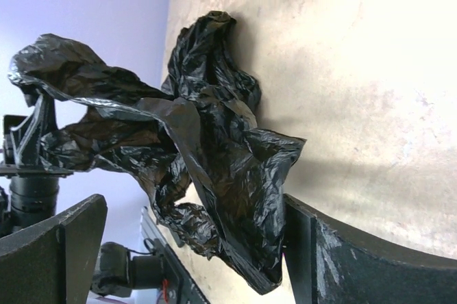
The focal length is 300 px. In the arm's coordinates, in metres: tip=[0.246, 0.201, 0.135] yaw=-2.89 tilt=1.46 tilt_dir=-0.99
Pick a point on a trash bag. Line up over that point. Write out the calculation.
Trash bag: at (178, 136)
Spot straight below the gripper: (372, 235)
Error right in the picture ~ 0.012 m (measured parallel to the ground, though from here the point appears left of the landing spot)
Error up in the picture ~ 0.040 m
Picture right, in the arm's axes = (cos(yaw), sin(yaw)) = (cos(-2.89), sin(-2.89)) = (-0.969, -0.249)
Picture up, in the arm's axes = (-sin(yaw), cos(yaw)) = (0.249, -0.969)
Move = error right * picture right + error up * picture up = 0.012 * (-0.969, -0.249) + 0.040 * (0.249, -0.969) = (-0.002, -0.042) m
Target = tip + move = (0.246, 0.201) + (-0.002, -0.042) = (0.244, 0.159) m
Length of the move = sqrt((-0.002)**2 + (-0.042)**2) = 0.042 m
Lined up already (within 0.02 m)? 0.042 >= 0.02, so no
